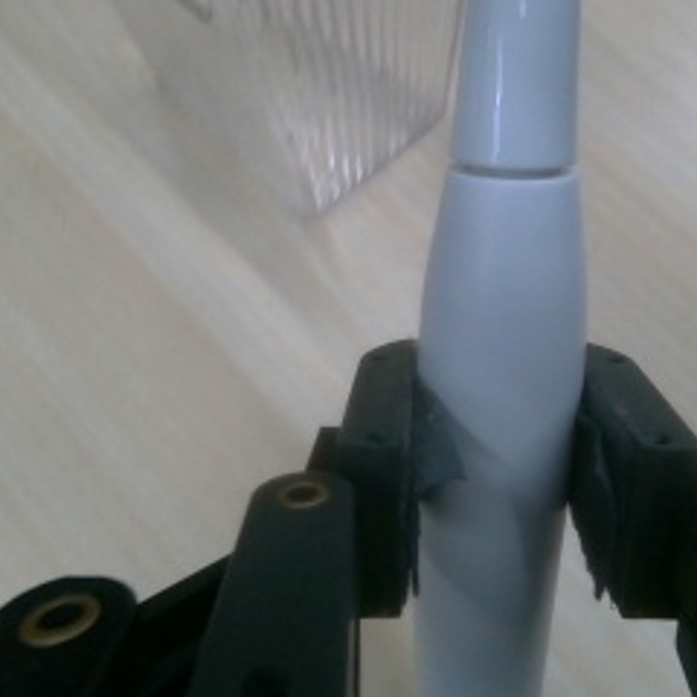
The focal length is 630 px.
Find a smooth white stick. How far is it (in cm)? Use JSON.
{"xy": [503, 323], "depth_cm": 8.4}
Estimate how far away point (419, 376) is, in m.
0.092
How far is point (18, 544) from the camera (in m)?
0.206
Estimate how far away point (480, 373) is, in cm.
8.6
